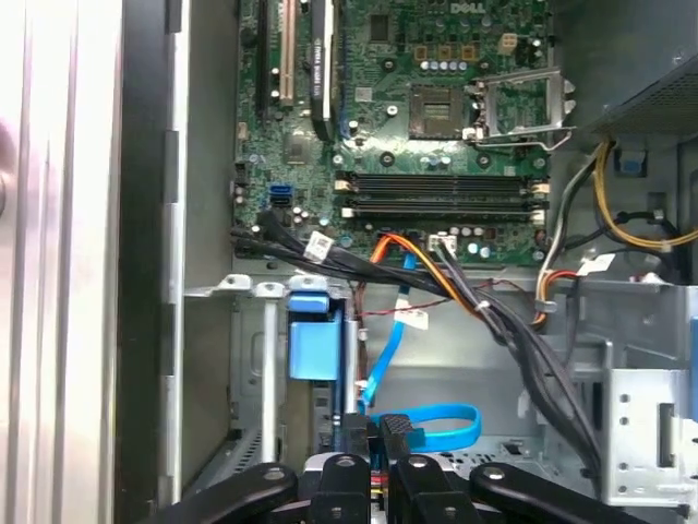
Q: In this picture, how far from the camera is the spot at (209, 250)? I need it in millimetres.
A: 285 mm
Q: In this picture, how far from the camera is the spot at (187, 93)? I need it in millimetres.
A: 193 mm
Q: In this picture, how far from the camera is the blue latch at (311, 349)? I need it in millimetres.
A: 198 mm
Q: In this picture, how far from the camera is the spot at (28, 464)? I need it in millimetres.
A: 363 mm
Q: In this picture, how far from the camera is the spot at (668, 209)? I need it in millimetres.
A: 340 mm
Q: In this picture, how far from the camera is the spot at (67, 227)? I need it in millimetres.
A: 366 mm
